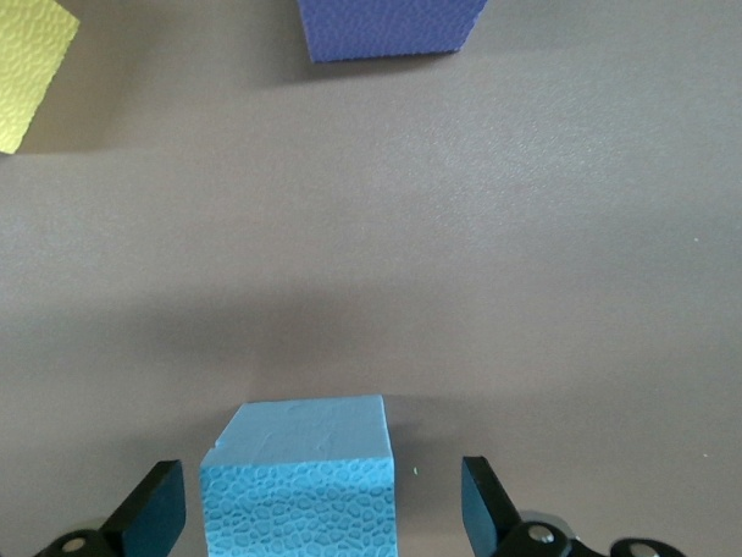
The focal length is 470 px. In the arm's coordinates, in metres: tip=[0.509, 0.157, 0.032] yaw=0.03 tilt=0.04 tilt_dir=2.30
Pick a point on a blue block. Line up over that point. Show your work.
Blue block: at (299, 495)
Where the gripper would land: (323, 467)
Gap right in the picture: about -0.005 m
Gap up in the picture: about 0.003 m
Picture right, in the arm's axes = (cos(yaw), sin(yaw)) = (cos(0.03), sin(0.03)) = (1.000, 0.030)
Picture up, in the arm's axes = (-sin(yaw), cos(yaw)) = (-0.030, 1.000)
Move = gap right * picture right + gap up * picture up = -0.005 * (1.000, 0.030) + 0.003 * (-0.030, 1.000) = (-0.005, 0.003) m
Goal = tip + move = (0.509, 0.157) + (-0.005, 0.003) = (0.504, 0.160) m
Length of the move = sqrt((-0.005)^2 + 0.003^2) = 0.006 m
Lined up before moving (within 0.02 m)? 0.006 < 0.02, so yes
